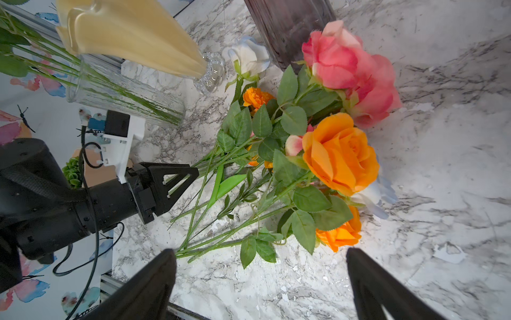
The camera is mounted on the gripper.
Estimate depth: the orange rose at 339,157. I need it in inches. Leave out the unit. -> 6.1
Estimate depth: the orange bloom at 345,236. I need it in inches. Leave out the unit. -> 8.2
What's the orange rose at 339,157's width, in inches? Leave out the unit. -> 2.4
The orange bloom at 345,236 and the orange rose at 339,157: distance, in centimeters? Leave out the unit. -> 10.4
